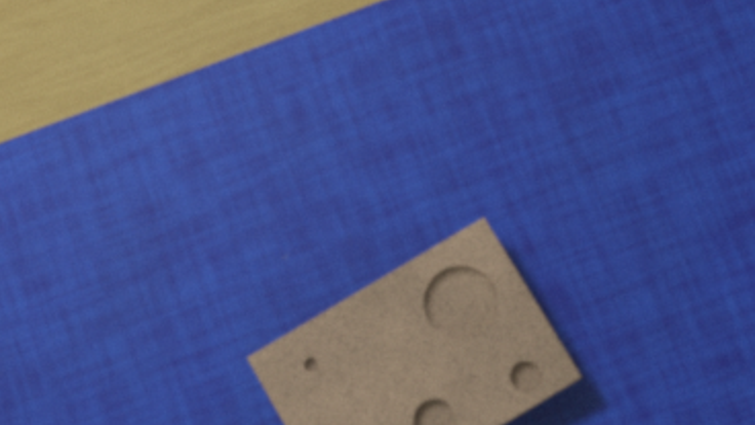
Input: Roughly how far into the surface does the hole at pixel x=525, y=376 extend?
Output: 0.6 cm
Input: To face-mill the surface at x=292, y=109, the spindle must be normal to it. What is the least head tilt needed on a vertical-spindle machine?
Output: 0 deg
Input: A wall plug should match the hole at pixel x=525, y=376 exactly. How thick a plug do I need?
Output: 1.4 cm
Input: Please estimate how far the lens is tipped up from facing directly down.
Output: 9 deg
